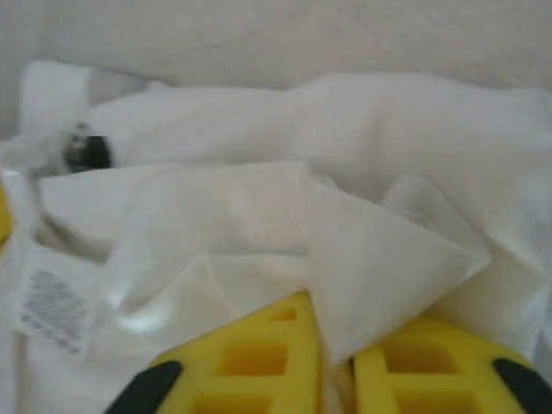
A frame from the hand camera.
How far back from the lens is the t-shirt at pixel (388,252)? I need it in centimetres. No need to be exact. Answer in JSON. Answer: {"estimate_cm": 7}
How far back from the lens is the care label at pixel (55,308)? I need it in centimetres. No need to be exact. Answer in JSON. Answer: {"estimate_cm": 14}
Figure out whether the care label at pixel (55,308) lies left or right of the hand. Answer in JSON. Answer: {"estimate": "left"}
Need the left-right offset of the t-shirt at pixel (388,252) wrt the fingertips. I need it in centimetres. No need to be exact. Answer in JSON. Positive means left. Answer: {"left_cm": -1}
